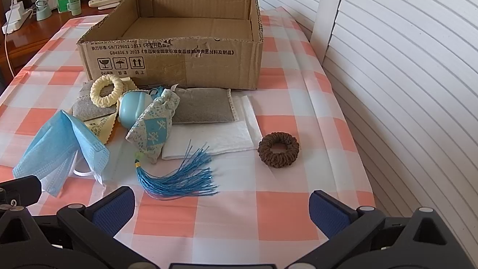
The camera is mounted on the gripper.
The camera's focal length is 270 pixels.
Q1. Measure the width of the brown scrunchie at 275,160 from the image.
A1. Approx. 1.7 inches.

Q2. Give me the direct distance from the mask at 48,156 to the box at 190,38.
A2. Approx. 8.5 inches.

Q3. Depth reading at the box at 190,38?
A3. Approx. 12.7 inches.

